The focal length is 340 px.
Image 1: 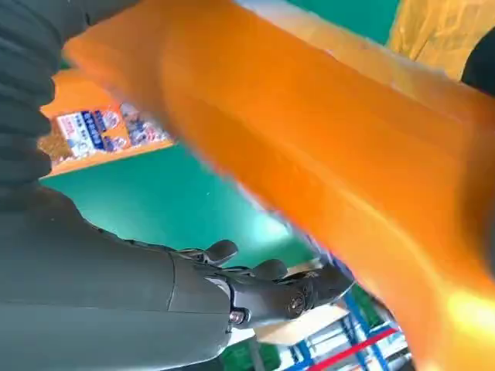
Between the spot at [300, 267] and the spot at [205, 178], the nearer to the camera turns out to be the spot at [205, 178].
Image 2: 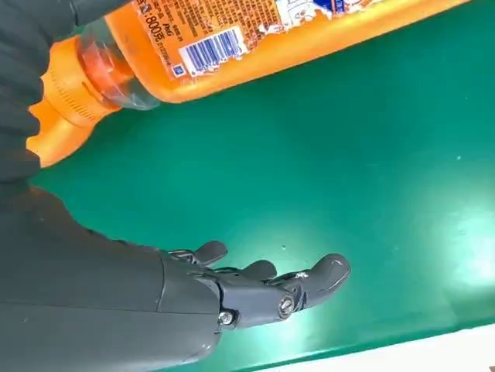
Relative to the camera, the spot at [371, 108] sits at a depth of 28.3 cm.
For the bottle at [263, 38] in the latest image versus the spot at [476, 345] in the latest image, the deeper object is the spot at [476, 345] in the latest image.
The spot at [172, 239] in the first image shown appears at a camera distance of 60.4 cm.
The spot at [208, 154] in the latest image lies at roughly 31.3 cm from the camera.
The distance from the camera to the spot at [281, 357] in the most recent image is 62.0 cm.
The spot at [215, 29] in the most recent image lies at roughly 17.1 cm from the camera.
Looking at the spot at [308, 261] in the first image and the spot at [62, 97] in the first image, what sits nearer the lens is the spot at [62, 97] in the first image.
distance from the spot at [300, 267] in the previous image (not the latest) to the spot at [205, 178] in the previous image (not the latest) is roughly 54.2 cm
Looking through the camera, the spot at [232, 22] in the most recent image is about 16.9 cm away.
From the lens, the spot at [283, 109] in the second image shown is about 28.4 cm away.
